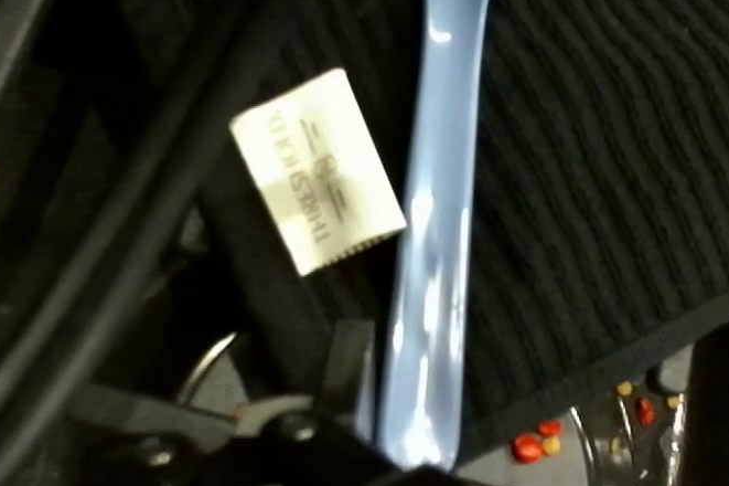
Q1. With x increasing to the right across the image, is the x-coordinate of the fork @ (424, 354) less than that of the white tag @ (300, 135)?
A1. No

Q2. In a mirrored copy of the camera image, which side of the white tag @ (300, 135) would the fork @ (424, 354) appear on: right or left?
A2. Left

